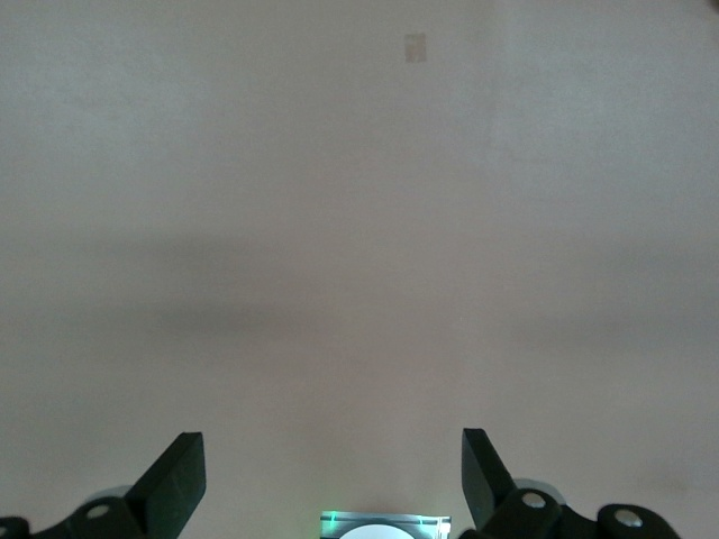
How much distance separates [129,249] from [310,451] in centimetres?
36.8

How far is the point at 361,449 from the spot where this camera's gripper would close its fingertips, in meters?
0.49

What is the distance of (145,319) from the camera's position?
57.3cm

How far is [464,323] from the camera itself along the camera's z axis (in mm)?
568

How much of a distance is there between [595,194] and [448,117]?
0.20 meters

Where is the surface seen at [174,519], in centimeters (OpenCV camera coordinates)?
(-5.5, 7.2, 12.7)

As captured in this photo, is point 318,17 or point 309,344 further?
point 309,344

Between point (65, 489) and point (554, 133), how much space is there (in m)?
0.84

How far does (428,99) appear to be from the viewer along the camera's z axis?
50.1 cm

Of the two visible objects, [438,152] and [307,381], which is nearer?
[438,152]

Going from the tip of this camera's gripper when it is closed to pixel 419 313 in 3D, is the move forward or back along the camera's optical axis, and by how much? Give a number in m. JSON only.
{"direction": "forward", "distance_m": 0.401}

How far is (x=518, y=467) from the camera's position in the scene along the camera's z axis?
623 millimetres

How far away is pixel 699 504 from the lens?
2.074ft

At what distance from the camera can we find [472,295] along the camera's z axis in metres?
0.56

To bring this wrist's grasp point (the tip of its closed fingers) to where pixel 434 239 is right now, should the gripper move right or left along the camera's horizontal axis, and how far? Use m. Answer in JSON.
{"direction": "right", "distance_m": 0.099}

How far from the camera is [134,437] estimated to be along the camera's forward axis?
619 millimetres

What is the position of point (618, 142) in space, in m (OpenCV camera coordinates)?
(0.301, -0.156, 0.509)

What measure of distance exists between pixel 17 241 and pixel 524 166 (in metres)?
0.64

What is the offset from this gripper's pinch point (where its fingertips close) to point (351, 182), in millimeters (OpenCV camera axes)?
(-4, -173, 360)

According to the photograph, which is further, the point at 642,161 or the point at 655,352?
the point at 655,352

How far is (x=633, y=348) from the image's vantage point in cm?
57.5

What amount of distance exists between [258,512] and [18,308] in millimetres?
440

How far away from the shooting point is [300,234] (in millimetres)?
541

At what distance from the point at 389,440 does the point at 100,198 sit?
49.6cm

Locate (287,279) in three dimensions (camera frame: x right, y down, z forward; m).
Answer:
(-0.097, 0.006, 0.556)
